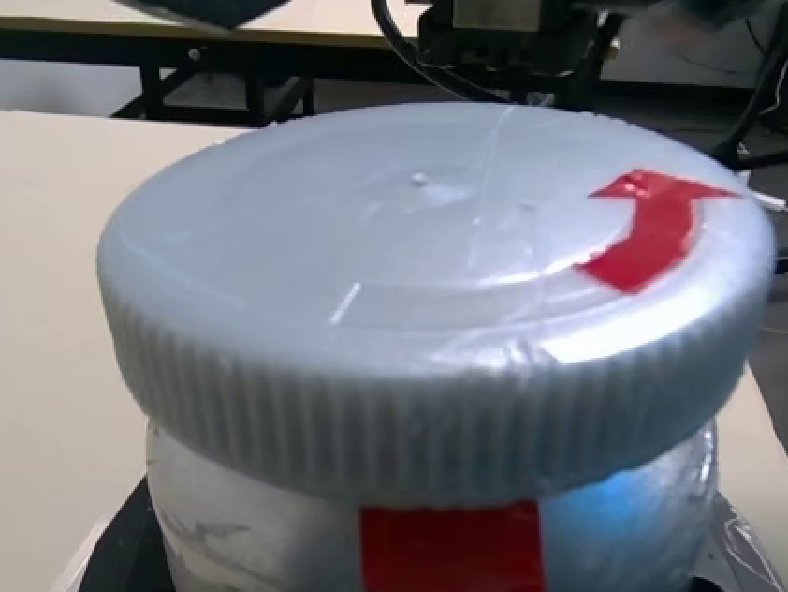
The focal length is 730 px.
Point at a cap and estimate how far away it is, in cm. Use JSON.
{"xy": [412, 304], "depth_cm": 5.6}
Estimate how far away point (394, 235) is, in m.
0.065
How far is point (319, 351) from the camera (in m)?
0.053
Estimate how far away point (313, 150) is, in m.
0.082
